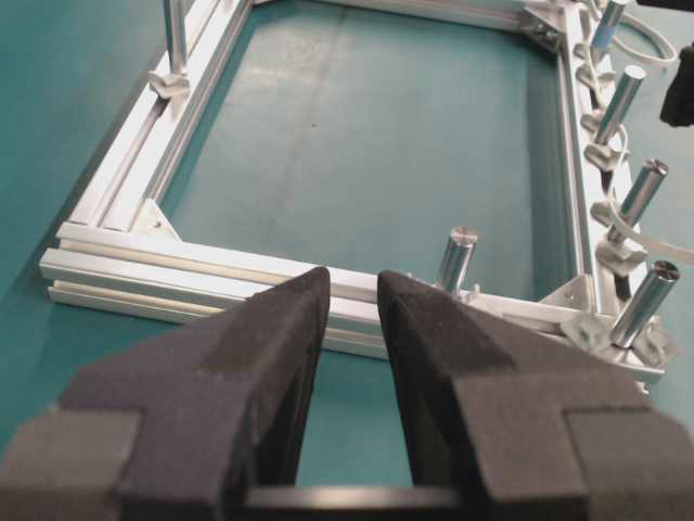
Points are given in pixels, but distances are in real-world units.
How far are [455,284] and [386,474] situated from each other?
9.7cm

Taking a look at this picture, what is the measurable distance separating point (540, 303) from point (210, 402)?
305 mm

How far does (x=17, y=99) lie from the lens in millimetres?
463

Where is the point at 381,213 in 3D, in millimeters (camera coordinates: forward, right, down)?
(420, 28, -26)

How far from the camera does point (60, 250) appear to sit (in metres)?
0.347

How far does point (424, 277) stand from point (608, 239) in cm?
10.3

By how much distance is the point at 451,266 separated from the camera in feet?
1.092

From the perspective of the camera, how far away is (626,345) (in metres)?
0.334

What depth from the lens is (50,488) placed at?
64mm

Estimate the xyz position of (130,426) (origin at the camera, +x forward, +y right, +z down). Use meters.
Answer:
(0.071, -0.021, 0.017)

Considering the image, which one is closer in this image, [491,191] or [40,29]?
[491,191]

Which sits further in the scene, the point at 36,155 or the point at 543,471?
the point at 36,155

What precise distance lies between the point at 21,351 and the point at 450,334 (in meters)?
0.299

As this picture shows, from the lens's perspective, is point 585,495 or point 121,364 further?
point 121,364

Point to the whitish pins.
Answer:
[620, 255]

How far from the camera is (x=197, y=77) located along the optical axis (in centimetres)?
44.5

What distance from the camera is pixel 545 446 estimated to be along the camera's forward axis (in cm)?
6.8

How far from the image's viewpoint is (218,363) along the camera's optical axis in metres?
0.084
